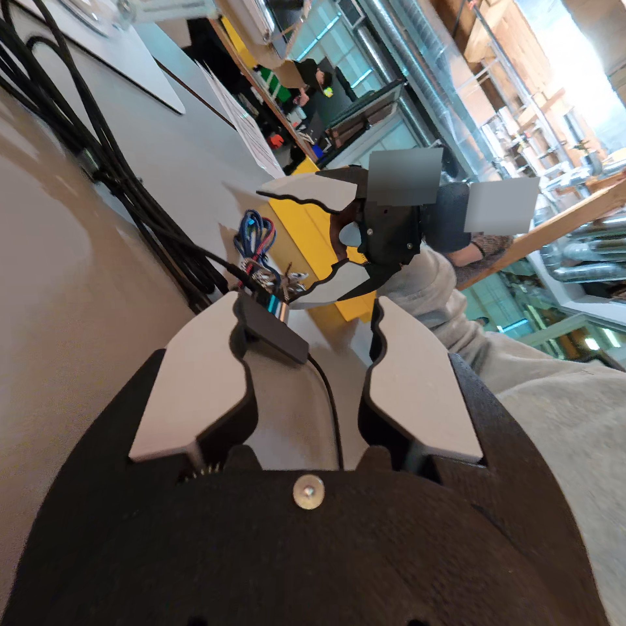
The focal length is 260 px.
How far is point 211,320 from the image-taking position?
104 mm

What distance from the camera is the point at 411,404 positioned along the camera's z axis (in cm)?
7.1

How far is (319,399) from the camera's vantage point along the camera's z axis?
262mm

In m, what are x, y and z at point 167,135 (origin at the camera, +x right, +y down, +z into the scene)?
(-0.160, -0.196, 0.290)

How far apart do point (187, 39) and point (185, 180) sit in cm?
257.8

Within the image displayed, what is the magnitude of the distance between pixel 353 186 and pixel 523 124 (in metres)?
4.90

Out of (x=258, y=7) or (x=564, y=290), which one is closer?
(x=258, y=7)

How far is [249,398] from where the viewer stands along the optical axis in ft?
0.24

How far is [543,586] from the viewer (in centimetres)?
4.1

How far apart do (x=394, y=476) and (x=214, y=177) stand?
14.95 inches

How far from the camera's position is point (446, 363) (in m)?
0.08

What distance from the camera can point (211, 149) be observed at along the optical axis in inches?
14.81

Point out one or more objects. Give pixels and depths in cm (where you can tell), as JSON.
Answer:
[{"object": "grey table", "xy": [84, 305], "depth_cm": 12.6}, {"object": "thin black lead", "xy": [332, 401], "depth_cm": 26.7}, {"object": "flat dark-grey rectangular cable hub", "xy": [271, 333]}, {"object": "yellow ribbed box", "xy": [305, 237], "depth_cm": 47.2}]

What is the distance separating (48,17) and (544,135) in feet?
17.13

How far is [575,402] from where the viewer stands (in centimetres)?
28.3

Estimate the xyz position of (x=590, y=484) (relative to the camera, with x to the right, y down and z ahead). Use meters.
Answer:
(0.234, 0.145, 0.222)

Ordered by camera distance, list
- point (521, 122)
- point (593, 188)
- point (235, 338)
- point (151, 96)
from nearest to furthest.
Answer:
point (235, 338) < point (151, 96) < point (593, 188) < point (521, 122)

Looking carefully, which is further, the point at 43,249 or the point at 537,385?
the point at 537,385
